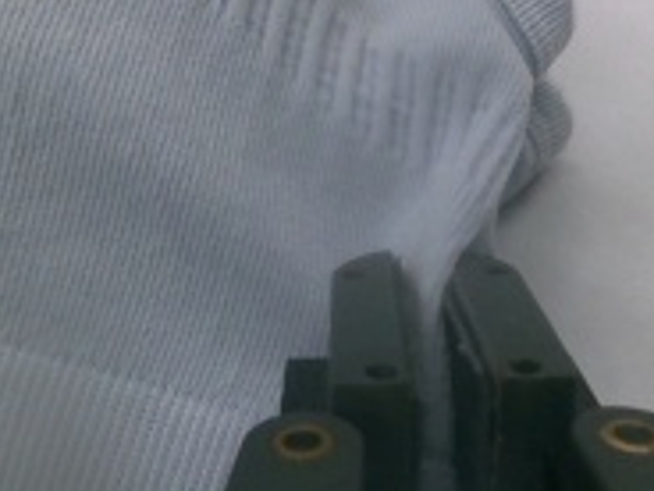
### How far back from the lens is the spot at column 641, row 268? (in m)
0.142 m

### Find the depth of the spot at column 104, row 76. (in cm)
10.9 cm

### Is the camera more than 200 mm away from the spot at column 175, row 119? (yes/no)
No

